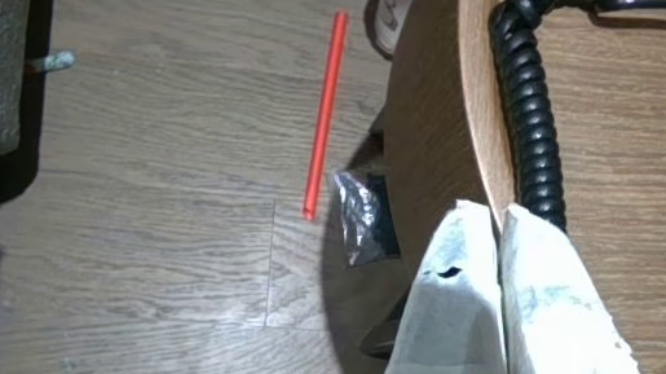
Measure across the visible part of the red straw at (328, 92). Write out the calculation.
Physical size ≈ 23.8 cm
Edge pixels: (307, 219), (342, 11)
Size in the image = √((342 − 307)² + (219 − 11)²) = 211 px
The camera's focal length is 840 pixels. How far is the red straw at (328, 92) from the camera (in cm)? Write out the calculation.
Depth = focal length × physical size / size in the image = 840 × 23.8 / 211 = 94.7 cm
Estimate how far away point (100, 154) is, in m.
0.852
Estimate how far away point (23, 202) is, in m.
0.831
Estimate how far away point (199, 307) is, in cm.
85.3
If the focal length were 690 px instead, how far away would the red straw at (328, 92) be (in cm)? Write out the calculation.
Depth = focal length × physical size / size in the image = 690 × 23.8 / 211 = 77.8 cm
